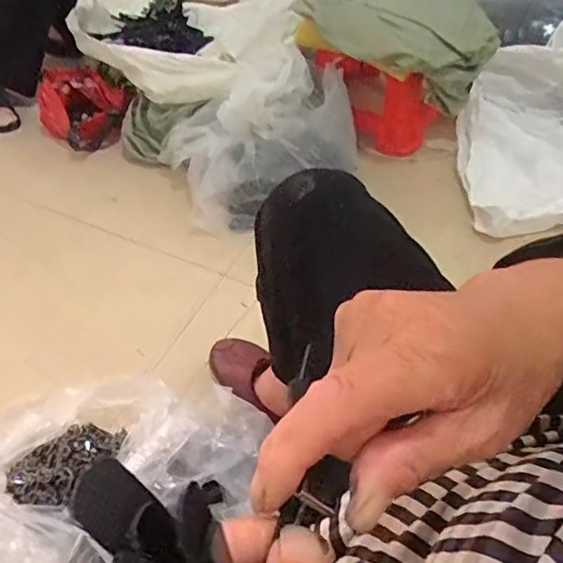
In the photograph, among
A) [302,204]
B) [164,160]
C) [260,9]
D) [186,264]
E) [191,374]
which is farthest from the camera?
[260,9]

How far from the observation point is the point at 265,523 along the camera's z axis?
175 millimetres

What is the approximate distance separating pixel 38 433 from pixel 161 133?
783 mm

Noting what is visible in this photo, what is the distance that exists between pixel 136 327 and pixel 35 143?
67.3cm

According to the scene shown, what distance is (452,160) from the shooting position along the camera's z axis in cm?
133.1

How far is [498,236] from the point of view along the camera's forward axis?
1.148 m

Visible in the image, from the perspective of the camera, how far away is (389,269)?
54.1 cm

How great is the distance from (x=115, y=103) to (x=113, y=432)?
0.926 metres

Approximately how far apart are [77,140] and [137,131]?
170mm

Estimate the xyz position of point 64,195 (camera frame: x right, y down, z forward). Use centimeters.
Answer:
(-51.4, -20.3, 131.2)

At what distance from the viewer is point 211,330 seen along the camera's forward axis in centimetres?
105.3

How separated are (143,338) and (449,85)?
81.1 cm

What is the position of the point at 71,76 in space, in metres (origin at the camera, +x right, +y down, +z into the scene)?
(-0.536, -0.524, 1.414)

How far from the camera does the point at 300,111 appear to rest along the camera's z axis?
46.42 inches

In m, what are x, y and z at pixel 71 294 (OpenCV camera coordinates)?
(-0.436, 0.027, 1.151)

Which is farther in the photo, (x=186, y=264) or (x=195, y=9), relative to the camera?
(x=195, y=9)

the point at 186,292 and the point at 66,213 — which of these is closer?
the point at 186,292

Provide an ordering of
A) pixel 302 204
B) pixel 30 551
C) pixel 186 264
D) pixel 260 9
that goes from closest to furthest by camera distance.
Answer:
pixel 302 204 < pixel 30 551 < pixel 186 264 < pixel 260 9

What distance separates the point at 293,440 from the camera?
16.8 centimetres

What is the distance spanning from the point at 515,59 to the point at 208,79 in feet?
2.397

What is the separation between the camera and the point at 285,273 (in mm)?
573

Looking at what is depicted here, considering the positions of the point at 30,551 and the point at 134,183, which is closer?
the point at 30,551

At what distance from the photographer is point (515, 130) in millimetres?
1338
